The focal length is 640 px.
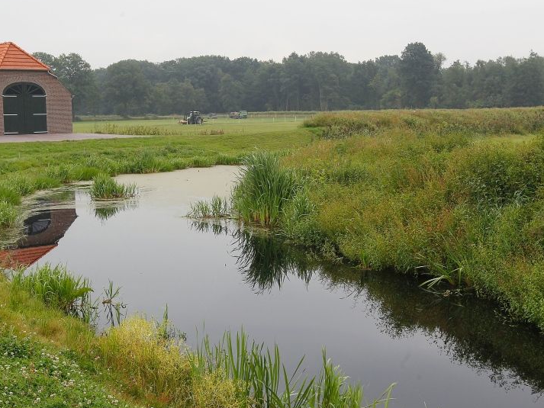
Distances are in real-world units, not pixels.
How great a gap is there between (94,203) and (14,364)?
11.0m

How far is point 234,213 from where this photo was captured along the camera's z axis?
14.6 meters

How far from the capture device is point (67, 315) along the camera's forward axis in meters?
7.91

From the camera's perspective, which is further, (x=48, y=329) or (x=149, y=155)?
(x=149, y=155)

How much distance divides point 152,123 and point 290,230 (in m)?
49.7

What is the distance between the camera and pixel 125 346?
643 cm

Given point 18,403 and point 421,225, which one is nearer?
point 18,403

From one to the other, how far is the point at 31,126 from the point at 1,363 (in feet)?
97.6

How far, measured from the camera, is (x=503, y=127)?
3425 cm

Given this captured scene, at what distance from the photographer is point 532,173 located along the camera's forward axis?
10712mm

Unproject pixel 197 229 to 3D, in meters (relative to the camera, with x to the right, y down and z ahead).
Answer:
(-1.56, 0.53, 13.60)

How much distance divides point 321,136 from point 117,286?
79.8ft

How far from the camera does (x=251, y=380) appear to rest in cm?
590

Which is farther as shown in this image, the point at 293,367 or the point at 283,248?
the point at 283,248

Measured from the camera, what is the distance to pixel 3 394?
16.1 ft

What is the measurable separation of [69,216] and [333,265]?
6732 mm

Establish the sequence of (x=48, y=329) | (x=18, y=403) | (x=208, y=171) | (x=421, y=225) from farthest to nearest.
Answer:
(x=208, y=171) > (x=421, y=225) > (x=48, y=329) > (x=18, y=403)

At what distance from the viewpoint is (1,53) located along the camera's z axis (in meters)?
32.6

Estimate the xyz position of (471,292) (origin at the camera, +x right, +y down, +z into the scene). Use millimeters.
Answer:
(2854, 1268, 9256)

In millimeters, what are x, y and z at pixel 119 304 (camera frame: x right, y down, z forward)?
(-2009, 1326, 8463)

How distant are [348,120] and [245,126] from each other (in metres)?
13.7

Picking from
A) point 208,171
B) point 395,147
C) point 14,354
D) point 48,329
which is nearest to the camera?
point 14,354

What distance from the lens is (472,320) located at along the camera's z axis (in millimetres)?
8277
